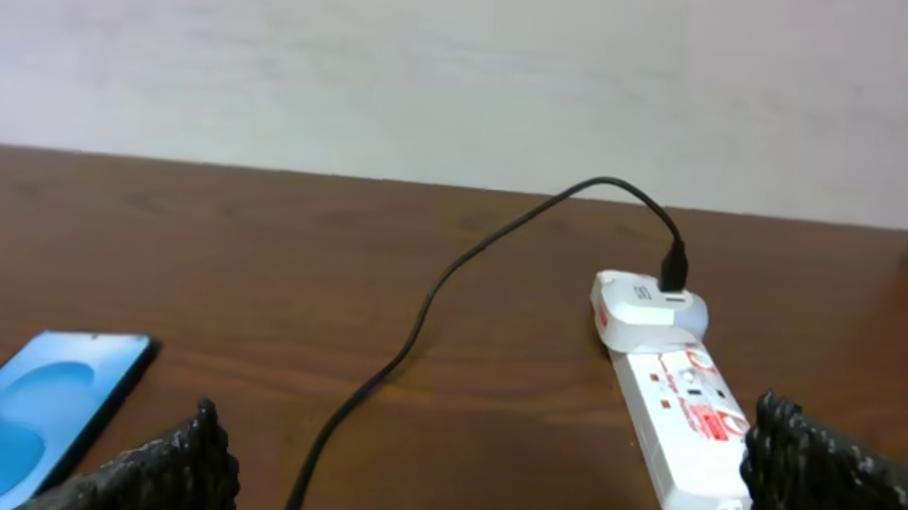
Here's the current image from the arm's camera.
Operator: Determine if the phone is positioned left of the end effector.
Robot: Yes.
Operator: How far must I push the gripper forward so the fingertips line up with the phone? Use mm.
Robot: 159
